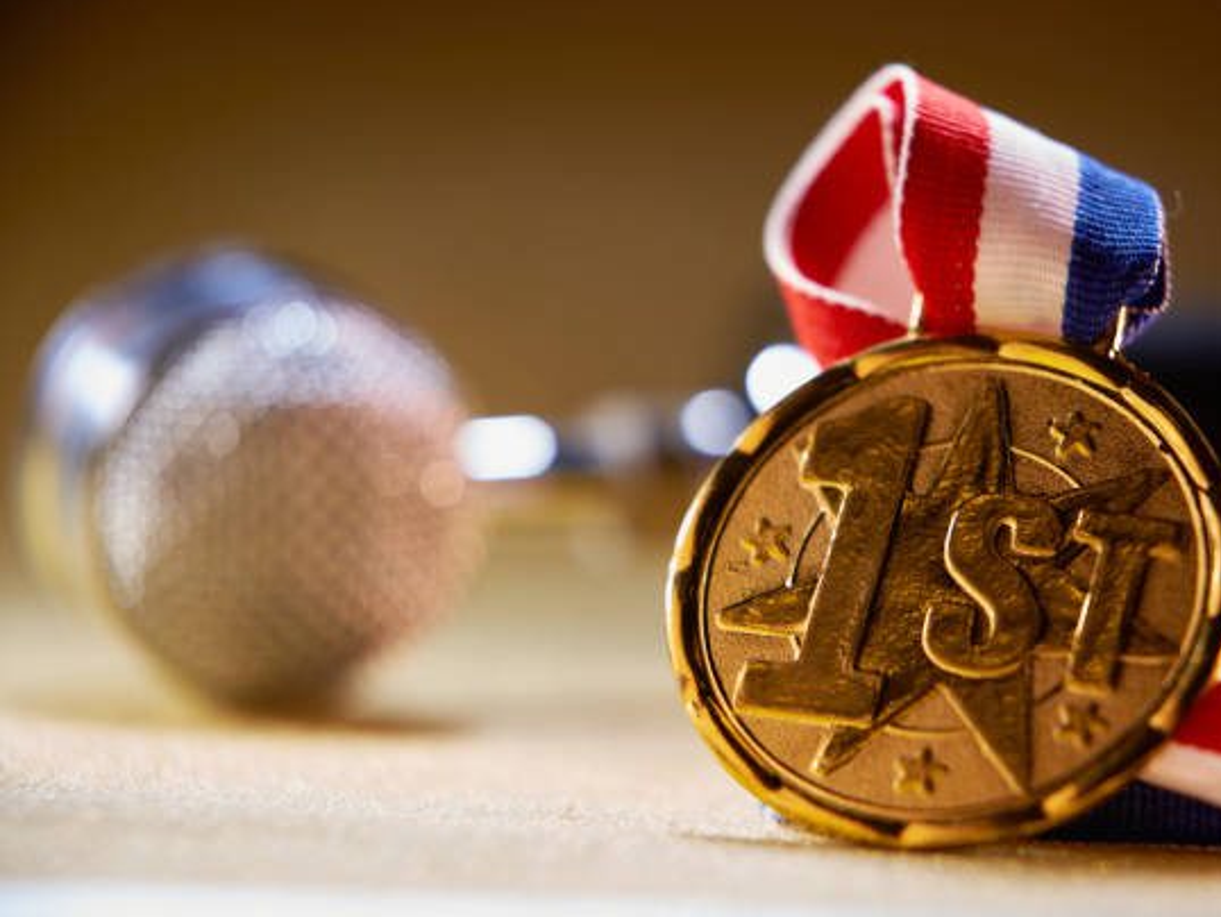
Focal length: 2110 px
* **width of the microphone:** 5.6 centimeters
